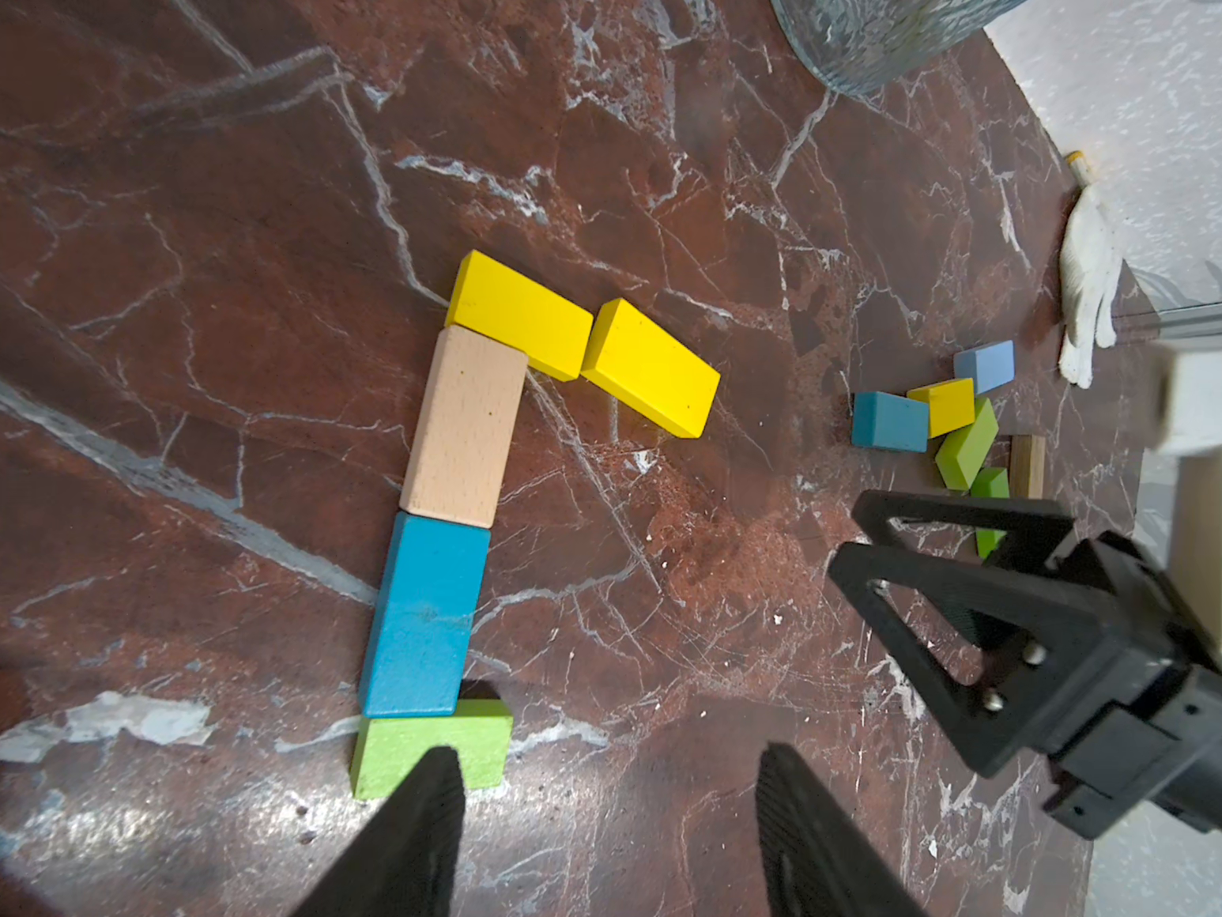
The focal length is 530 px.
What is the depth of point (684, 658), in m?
0.255
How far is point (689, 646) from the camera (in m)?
0.257
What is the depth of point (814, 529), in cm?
30.6
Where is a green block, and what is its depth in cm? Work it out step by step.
Pixel: (397, 743)
Endpoints: (353, 755), (510, 740)
Apparent size = sqrt((510 - 353)^2 + (755 - 740)^2) = 158 px
True size ≈ 5.1 cm
Distance from the camera = focal length * true size / apparent size = 530 * 5.1 / 158 = 17.1 cm
